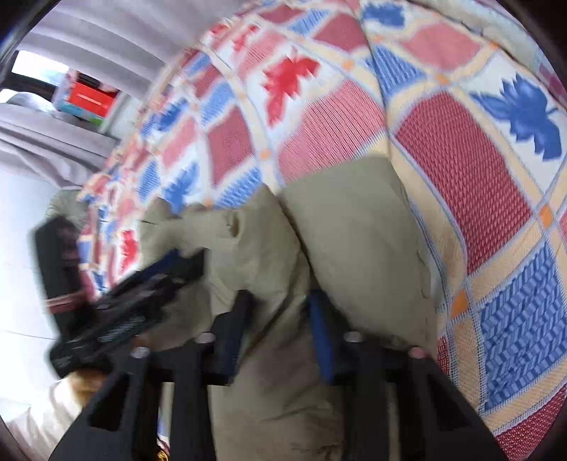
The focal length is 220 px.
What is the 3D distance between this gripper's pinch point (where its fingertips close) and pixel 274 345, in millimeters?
29

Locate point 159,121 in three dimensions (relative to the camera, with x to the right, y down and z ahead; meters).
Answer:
(-0.347, -0.356, 0.499)

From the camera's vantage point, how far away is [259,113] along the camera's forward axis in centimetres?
30.5

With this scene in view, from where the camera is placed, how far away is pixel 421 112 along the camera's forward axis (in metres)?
0.141

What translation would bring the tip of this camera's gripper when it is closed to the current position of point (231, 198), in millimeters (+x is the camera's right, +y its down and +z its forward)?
(-65, -97, 166)

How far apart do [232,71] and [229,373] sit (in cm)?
55.8

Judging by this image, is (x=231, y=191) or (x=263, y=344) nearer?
(x=263, y=344)

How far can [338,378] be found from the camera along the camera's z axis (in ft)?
0.202

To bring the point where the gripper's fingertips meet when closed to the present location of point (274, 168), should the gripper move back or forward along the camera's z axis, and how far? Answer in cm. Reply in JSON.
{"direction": "forward", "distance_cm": 13.3}

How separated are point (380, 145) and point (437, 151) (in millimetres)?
53

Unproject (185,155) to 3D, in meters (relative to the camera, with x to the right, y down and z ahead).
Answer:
(-0.201, -0.190, 0.422)

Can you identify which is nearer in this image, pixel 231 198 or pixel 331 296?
pixel 331 296

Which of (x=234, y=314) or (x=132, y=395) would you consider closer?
(x=132, y=395)

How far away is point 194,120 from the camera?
1.412ft

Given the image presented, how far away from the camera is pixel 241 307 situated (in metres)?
0.098

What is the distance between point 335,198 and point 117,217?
0.752 metres

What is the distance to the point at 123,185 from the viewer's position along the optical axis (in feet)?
1.948

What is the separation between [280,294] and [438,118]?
0.198 metres

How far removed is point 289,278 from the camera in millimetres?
118

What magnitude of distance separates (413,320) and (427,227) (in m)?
0.078

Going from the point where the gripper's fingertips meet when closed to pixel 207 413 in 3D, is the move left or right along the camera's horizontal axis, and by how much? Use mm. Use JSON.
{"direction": "left", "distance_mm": 20}

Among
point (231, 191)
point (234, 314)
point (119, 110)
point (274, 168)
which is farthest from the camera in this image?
point (119, 110)

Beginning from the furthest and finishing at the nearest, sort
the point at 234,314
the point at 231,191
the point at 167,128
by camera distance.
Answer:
the point at 167,128 → the point at 231,191 → the point at 234,314

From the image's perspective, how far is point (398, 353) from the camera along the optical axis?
0.218 ft

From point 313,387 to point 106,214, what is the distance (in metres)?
0.930

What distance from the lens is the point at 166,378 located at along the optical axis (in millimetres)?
62

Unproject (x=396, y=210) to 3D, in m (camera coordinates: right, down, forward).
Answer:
(0.064, -0.017, 0.104)
